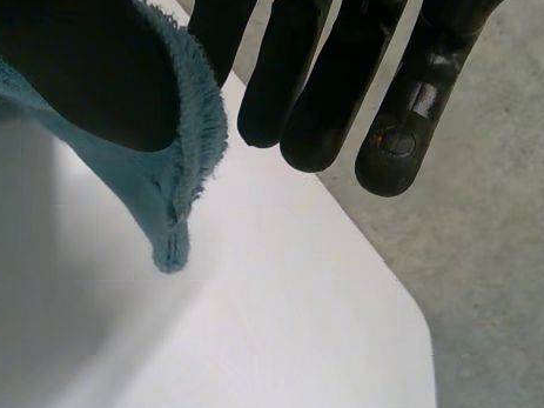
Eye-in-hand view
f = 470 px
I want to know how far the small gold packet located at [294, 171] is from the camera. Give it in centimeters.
No small gold packet in view, so I can't say.
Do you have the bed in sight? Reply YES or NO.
NO
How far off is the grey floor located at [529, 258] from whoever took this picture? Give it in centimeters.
around 64.1 centimetres
